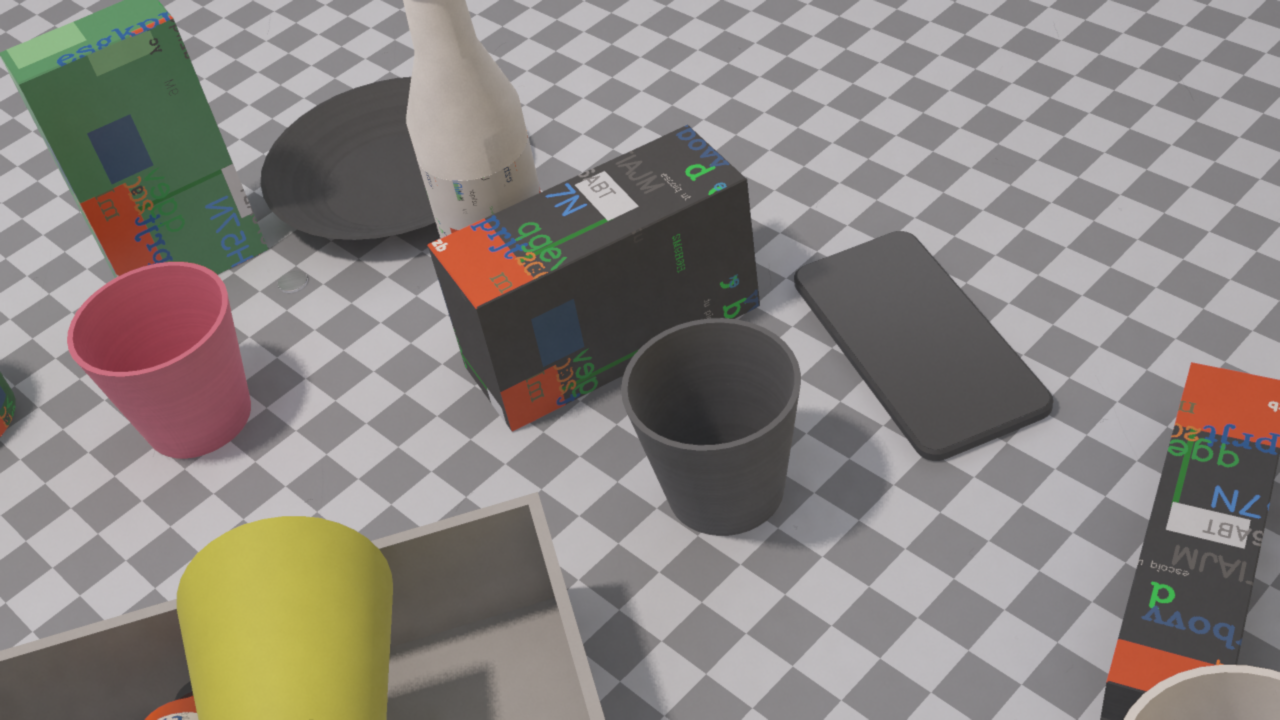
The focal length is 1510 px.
quick q: point x=658, y=219 under 2000 mm from the cam? Yep
quick q: the box at x=136, y=139 under 500 mm from the cam? Nope
quick q: point x=636, y=189 under 1000 mm from the cam? Yep
quick q: point x=1165, y=556 under 1100 mm from the cam? Yep
quick q: point x=873, y=558 under 1000 mm from the cam? Yep
quick q: point x=685, y=300 under 1000 mm from the cam? Yep
please estimate depth for point x=1115, y=410
I need it in mm. A rough figure will do. Number only. 765
